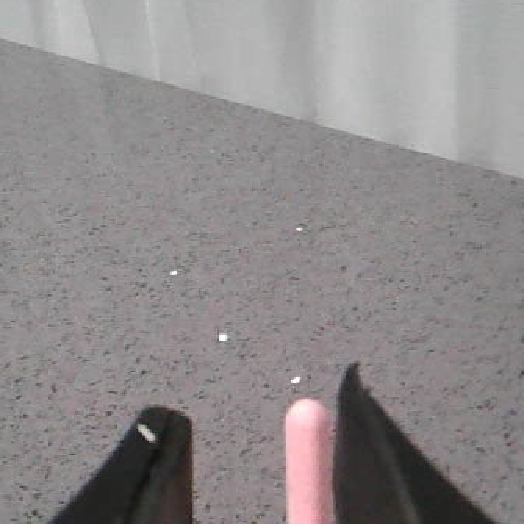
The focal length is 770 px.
In the gripper's forward direction, the gap from the tips to the pale pink chopstick at (305, 426) measures 2.4 cm.
With respect to the gripper tips, the lateral displacement of the pale pink chopstick at (305, 426) is 0.8 cm right.
